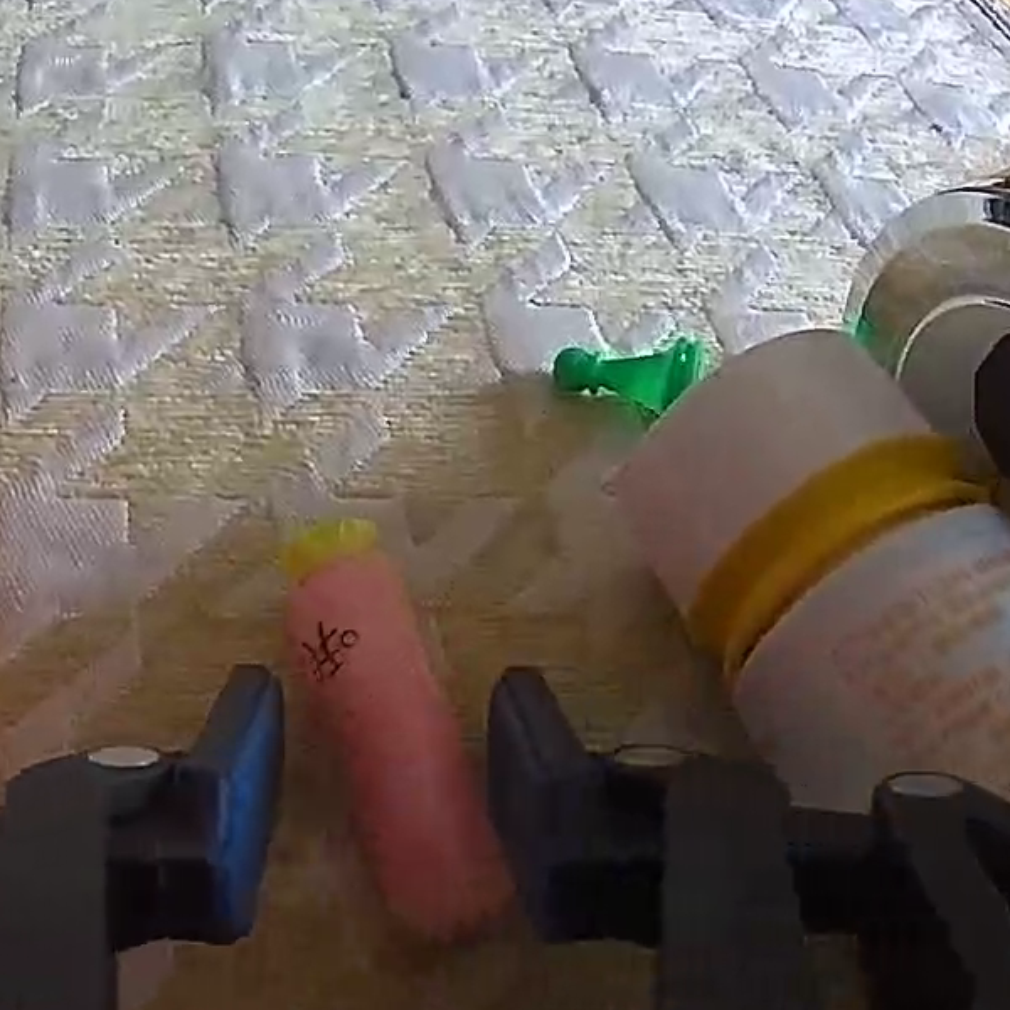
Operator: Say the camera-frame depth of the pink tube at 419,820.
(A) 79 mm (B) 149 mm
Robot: (B)
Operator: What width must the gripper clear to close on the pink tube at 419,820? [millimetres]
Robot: 15 mm
